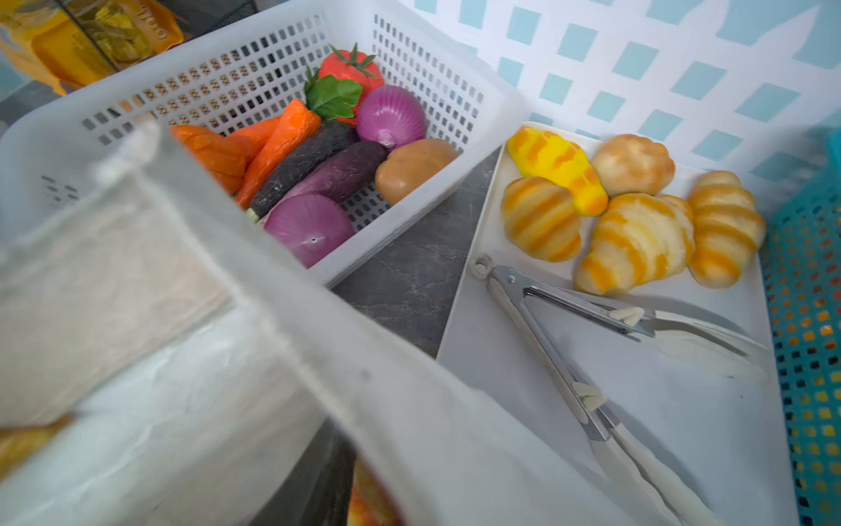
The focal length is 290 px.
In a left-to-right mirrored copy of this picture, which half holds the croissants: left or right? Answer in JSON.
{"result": "left"}
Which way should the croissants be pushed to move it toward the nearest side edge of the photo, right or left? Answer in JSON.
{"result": "right"}
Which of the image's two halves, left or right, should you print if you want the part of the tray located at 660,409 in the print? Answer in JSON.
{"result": "right"}
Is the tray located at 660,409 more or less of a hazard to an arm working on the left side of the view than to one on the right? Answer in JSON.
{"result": "less"}
